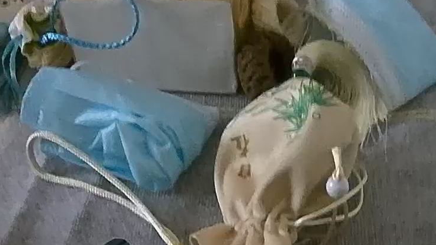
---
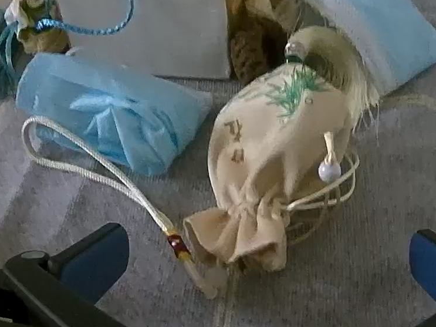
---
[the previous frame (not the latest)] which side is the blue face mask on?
left
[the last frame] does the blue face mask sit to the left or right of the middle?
left
